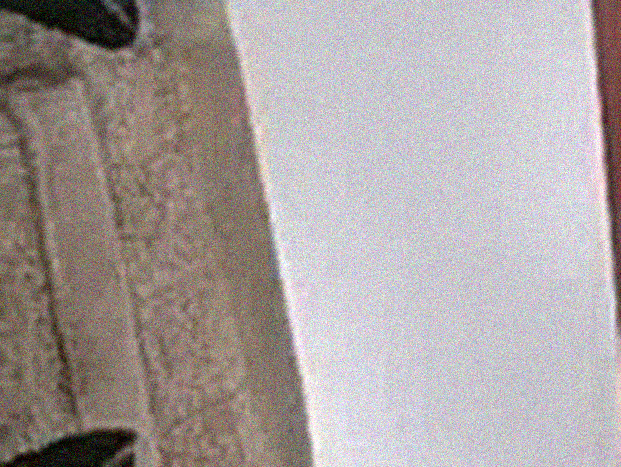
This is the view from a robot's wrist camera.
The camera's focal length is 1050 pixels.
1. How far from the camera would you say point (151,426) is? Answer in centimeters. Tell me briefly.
I'd estimate 22.8cm.
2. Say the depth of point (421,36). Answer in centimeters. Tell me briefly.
Estimated at 28.6cm.
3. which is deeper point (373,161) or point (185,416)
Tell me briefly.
Probably point (373,161).
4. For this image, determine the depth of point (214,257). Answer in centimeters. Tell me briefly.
Somewhere near 23.3cm.
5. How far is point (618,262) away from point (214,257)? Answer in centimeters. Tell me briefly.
About 214.8cm apart.
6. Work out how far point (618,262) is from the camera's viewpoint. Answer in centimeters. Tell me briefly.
Maybe 226.0cm.
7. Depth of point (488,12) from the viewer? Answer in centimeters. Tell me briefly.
Somewhere near 30.7cm.
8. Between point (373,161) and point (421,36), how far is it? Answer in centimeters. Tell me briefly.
That's roughly 3.9cm.
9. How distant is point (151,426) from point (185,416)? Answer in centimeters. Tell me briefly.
Best guess: 0.9cm.
